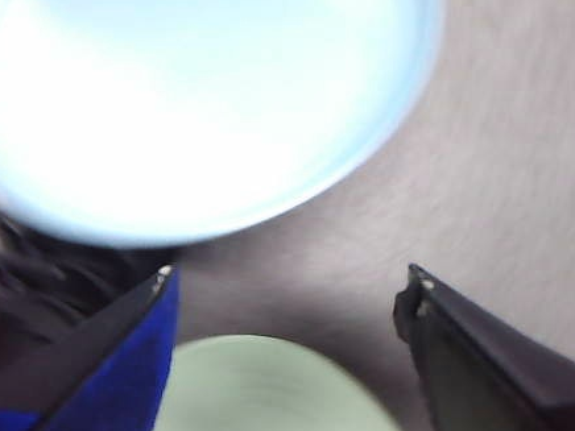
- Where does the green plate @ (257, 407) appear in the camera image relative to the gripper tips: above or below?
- Below
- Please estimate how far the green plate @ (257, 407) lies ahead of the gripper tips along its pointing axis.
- 133 millimetres
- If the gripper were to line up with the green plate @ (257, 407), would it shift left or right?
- Left
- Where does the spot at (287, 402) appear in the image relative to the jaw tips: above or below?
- Below
